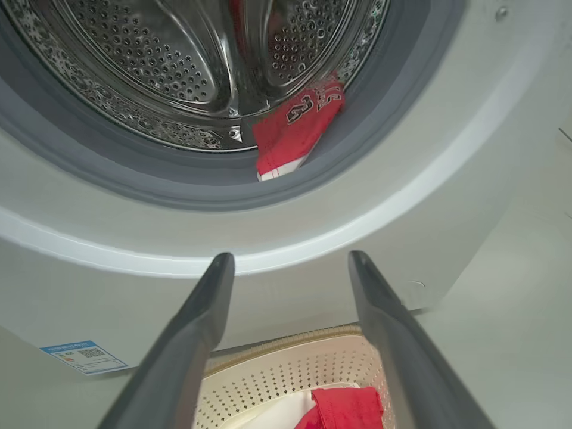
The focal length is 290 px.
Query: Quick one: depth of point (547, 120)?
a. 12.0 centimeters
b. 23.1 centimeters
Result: b. 23.1 centimeters
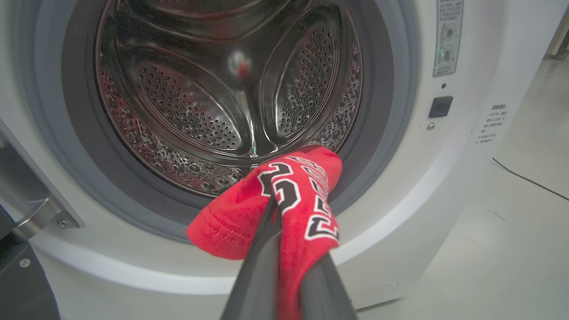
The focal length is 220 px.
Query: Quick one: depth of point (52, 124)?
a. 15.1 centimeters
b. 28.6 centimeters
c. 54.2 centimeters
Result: a. 15.1 centimeters
